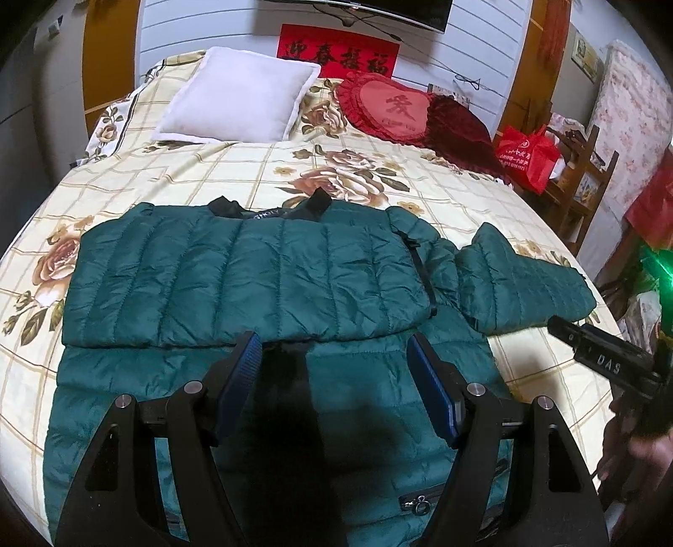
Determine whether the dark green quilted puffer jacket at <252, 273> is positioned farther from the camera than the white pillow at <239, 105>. No
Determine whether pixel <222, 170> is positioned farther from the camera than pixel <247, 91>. No
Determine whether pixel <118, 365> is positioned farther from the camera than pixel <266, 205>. No
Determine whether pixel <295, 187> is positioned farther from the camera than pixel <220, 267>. Yes
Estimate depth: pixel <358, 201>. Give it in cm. Roughly 44 cm
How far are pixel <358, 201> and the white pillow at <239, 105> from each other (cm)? Roughly 46 cm
